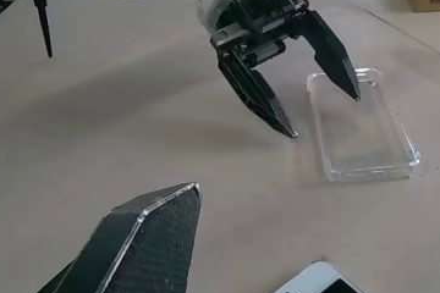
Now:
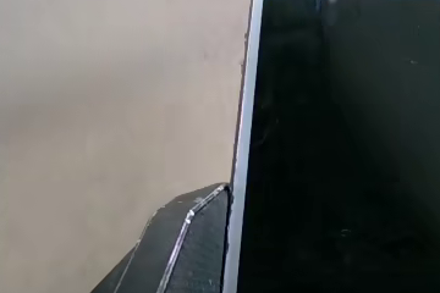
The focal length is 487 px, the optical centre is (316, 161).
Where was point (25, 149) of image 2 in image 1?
out of view
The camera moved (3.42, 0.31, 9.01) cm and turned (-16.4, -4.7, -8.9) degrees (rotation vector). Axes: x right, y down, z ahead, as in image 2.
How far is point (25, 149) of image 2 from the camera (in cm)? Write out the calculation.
Same point in image 1: out of view, so can't triangulate
Depth by eye: about 16.6 cm
